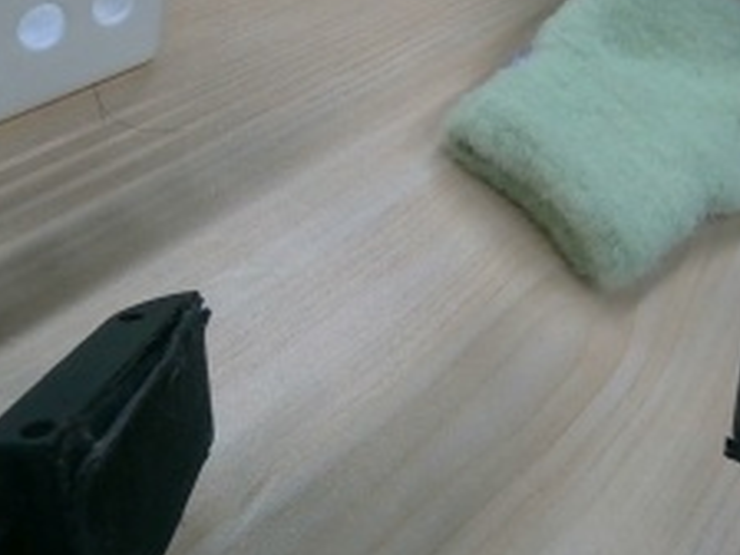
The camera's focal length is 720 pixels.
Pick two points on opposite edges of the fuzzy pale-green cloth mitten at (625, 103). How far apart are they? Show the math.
Physical size ~ 7.1 cm
Edge pixels: (548, 21), (728, 211)
Apparent size = sqrt((728 - 548)**2 + (211 - 21)**2) = 262 px
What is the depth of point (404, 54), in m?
0.194
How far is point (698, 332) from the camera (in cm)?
17.2
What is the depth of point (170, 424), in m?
0.081
